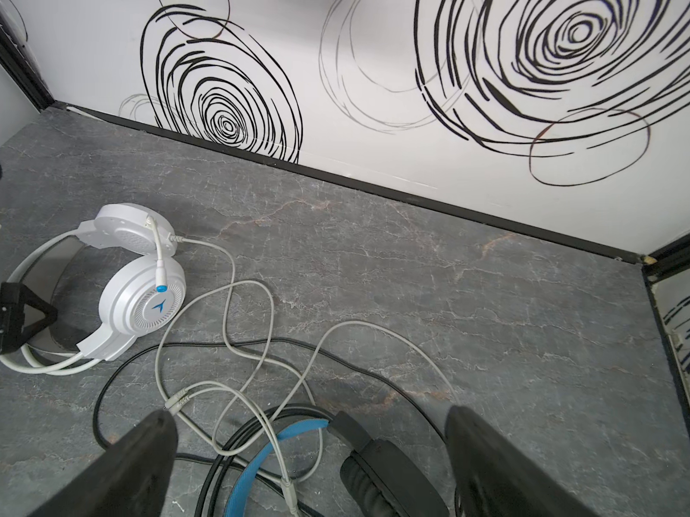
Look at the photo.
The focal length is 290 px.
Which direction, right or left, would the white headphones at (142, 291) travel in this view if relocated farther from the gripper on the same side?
left

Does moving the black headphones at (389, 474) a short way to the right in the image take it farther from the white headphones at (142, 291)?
yes

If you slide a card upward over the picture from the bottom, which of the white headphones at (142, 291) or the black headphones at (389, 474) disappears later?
the white headphones

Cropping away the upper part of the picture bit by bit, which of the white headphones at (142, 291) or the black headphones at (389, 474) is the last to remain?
the black headphones

